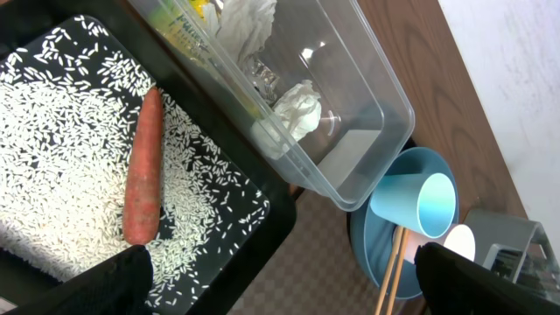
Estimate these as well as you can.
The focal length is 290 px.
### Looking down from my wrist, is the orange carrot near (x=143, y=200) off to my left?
Yep.

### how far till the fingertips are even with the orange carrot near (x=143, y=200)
Approximately 4.6 in.

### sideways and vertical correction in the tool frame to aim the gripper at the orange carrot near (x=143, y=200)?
4.3 in left and 2.3 in down.

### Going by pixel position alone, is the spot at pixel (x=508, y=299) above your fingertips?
Nope.

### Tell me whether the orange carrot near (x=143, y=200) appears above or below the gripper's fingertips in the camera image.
Above.

